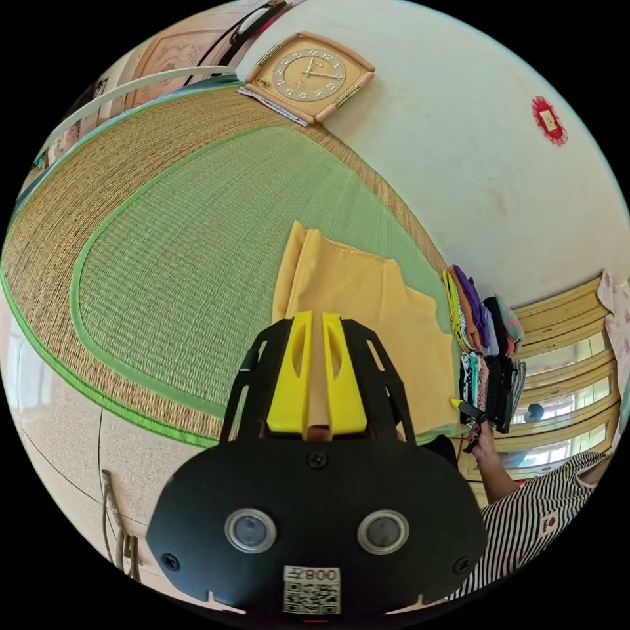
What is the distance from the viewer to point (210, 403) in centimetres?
18.6

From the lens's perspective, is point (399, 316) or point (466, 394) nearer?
point (399, 316)

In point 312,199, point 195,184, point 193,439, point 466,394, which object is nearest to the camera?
point 193,439

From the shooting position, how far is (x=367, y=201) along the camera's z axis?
1.861 feet

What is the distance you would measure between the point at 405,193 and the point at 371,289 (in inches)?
32.76

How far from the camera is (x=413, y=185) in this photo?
74.2 centimetres

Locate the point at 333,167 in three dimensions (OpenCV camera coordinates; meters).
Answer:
(0.053, -0.530, 0.501)

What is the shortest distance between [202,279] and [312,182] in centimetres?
39.7

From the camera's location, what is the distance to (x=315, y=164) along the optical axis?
0.448m

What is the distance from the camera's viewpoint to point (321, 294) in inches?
12.38

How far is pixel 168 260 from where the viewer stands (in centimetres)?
18.8

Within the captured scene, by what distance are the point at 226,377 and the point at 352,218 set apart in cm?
49.3

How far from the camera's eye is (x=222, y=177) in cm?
26.1

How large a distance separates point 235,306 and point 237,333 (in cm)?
3.7

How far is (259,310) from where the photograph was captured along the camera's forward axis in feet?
0.846

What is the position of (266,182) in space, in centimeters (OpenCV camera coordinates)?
(-11.1, -30.2, 32.4)

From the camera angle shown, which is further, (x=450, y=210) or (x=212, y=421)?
(x=450, y=210)

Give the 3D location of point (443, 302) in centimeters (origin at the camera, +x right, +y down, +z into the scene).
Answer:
(66.1, -10.9, 84.4)

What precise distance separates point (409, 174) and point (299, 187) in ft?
2.428

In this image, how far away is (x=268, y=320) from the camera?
262mm

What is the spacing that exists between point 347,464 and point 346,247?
1.339ft

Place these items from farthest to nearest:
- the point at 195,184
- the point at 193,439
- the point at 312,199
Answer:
the point at 312,199 > the point at 195,184 > the point at 193,439

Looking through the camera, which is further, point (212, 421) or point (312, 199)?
point (312, 199)
